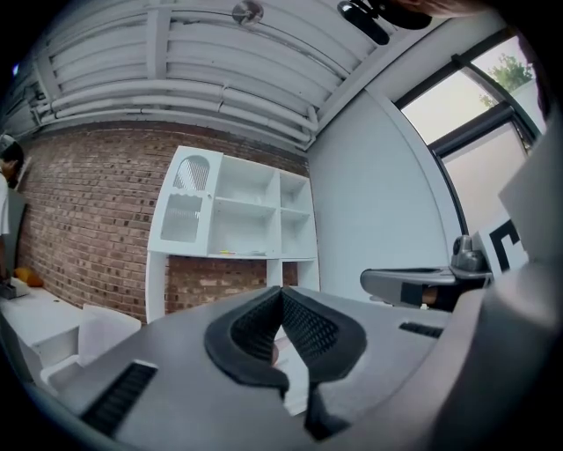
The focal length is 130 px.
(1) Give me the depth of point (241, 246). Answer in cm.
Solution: roughly 92.9 cm
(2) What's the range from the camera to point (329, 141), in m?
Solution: roughly 1.345 m
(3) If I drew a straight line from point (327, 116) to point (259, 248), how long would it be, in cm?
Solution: roughly 160.0 cm
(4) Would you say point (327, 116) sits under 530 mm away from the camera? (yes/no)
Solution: no
